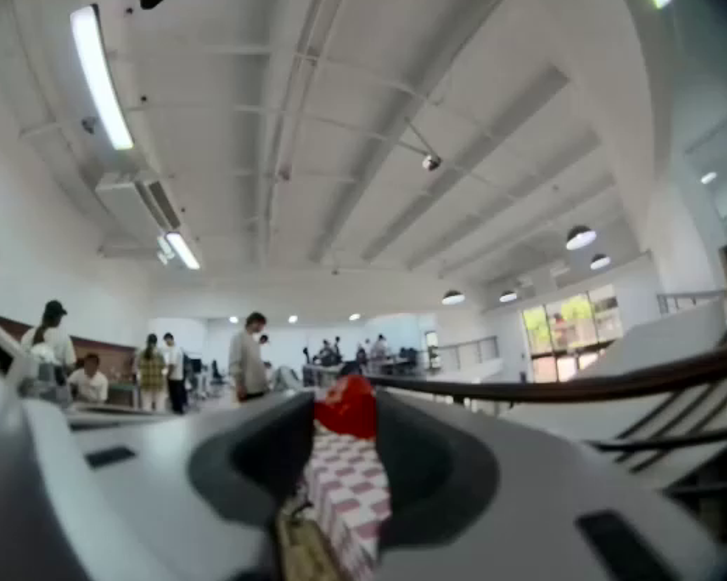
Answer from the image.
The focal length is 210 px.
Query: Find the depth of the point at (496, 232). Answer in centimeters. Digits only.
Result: 482
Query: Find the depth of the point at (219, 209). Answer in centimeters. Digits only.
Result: 287
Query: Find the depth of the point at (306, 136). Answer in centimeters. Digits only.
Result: 216
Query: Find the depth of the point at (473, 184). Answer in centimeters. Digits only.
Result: 343
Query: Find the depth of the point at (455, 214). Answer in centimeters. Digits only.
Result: 429
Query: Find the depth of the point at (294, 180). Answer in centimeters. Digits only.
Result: 277
